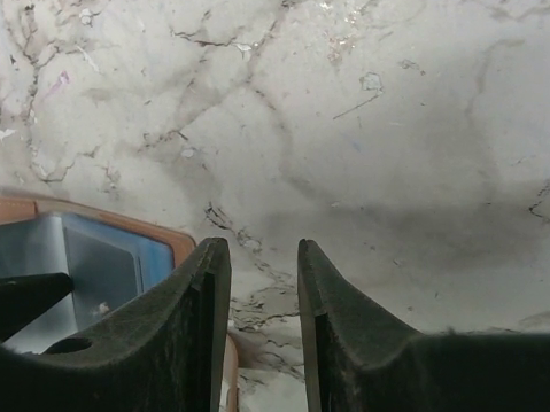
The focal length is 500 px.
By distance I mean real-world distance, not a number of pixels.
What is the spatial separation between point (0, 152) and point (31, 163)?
0.03 meters

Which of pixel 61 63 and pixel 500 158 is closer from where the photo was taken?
pixel 500 158

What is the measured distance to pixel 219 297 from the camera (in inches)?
4.97

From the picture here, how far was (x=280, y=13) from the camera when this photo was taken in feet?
0.53

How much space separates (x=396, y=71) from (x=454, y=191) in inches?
1.57

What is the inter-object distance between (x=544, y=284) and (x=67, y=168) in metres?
0.21

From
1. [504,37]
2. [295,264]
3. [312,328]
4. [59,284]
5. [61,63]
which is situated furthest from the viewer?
[59,284]

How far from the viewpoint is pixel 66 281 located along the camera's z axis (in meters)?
0.25

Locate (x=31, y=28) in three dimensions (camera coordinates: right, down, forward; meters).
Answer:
(-0.113, -0.083, 0.229)

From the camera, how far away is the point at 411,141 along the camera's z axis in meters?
0.15

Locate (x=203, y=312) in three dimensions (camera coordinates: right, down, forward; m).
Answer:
(-0.014, 0.022, 0.103)

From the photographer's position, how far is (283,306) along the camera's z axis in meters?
0.20

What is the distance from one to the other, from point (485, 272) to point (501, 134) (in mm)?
43

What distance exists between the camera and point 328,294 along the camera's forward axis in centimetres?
9.9

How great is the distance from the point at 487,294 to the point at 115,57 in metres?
0.17

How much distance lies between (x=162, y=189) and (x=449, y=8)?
135 millimetres

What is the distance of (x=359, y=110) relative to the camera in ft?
0.52

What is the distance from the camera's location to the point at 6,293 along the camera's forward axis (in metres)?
0.23

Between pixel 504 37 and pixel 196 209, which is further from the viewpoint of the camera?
pixel 196 209

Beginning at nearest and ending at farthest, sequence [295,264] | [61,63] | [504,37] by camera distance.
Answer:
1. [504,37]
2. [295,264]
3. [61,63]

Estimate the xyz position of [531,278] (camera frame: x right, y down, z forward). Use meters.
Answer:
(0.075, 0.021, 0.146)

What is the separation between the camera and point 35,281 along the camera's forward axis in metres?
0.24

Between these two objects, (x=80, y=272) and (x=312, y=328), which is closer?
(x=312, y=328)
